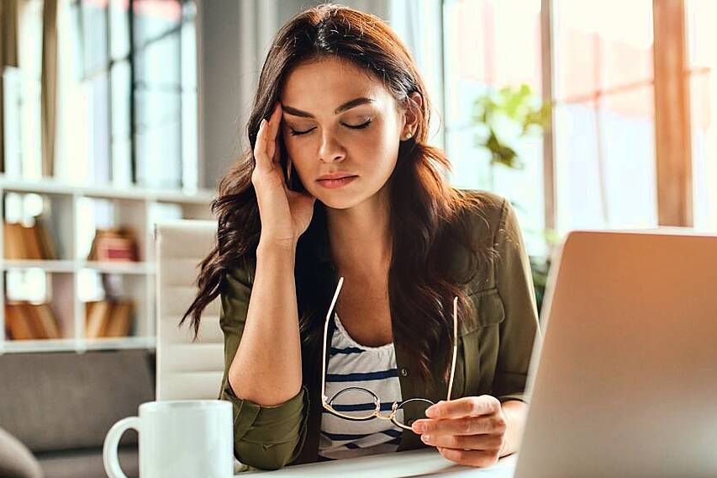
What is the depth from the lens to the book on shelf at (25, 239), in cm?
397.1
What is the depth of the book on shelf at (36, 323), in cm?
397.9
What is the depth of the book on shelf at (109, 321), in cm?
422.3
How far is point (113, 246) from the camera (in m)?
4.207
